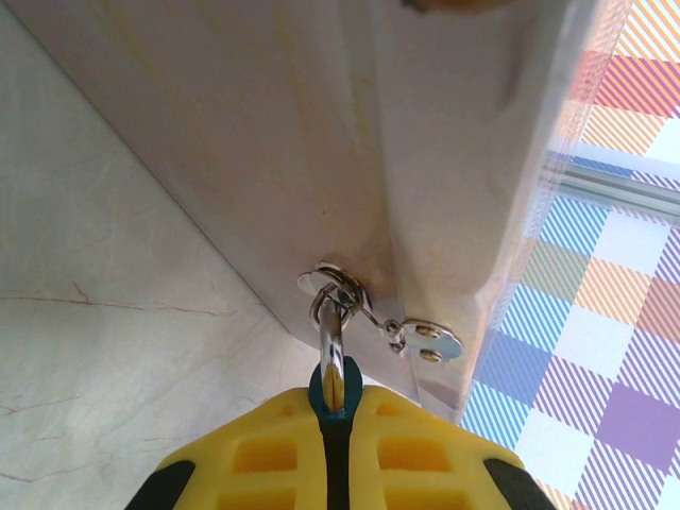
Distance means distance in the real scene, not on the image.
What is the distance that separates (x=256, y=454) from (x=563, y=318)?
27.51 inches

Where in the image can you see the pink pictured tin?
(425, 159)

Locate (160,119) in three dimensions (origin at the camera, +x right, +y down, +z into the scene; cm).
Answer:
(-3.2, -2.5, 7.7)

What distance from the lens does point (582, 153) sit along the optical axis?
66.8cm

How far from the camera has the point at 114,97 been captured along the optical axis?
0.259 ft

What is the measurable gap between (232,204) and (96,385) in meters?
0.07

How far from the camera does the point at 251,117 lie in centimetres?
6.2

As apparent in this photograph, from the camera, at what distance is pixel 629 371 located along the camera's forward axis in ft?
1.99

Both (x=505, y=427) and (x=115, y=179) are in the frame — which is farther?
(x=505, y=427)

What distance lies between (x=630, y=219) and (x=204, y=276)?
2.497 ft

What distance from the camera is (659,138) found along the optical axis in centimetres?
57.2

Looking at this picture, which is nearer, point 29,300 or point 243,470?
point 243,470

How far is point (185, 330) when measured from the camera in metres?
0.14

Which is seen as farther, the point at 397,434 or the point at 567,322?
the point at 567,322

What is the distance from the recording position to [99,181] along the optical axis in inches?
3.70

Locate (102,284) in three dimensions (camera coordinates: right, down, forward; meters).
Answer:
(-0.058, 0.007, 0.105)

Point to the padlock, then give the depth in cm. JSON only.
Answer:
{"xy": [336, 391], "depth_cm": 8.2}

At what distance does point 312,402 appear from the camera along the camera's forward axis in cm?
8.3

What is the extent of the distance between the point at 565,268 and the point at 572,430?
250mm
